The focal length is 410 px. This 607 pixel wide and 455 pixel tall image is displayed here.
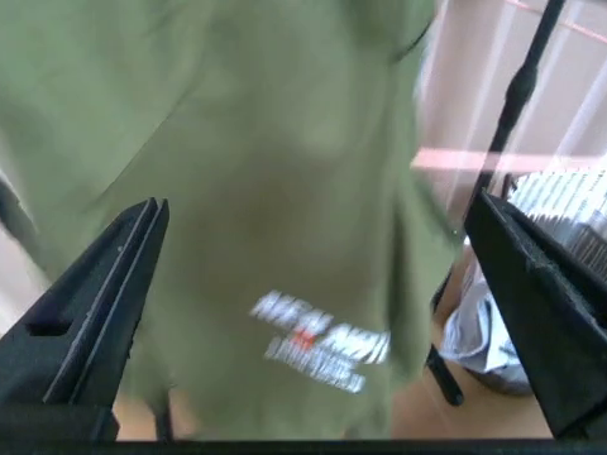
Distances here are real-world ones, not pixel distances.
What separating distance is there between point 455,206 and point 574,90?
405 millimetres

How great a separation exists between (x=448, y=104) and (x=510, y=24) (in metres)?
0.185

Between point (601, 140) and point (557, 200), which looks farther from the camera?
point (601, 140)

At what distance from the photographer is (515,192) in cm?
95.9

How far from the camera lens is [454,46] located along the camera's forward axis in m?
0.819

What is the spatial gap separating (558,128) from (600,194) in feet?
0.731

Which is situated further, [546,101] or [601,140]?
[601,140]

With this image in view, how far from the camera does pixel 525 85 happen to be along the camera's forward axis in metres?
0.589

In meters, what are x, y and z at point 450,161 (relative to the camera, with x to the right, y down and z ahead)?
(0.378, -0.172, 1.065)

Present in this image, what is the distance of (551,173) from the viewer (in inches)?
38.64

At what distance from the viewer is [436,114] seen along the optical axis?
0.935 metres

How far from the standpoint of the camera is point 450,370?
114.2 centimetres

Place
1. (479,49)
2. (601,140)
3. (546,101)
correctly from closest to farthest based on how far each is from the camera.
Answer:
(479,49), (546,101), (601,140)

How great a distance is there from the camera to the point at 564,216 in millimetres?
1101

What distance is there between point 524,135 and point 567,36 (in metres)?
0.268

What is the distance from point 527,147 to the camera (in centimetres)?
116.2

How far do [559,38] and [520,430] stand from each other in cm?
93.2

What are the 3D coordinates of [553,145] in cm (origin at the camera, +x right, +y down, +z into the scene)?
(72.2, -23.7, 120.7)

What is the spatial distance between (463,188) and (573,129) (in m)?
0.362

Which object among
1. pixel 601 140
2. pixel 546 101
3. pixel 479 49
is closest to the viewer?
pixel 479 49

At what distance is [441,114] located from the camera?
3.087 ft

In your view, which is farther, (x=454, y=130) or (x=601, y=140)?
(x=601, y=140)

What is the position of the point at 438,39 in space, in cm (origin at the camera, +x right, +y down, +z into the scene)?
(25.9, -36.2, 79.4)
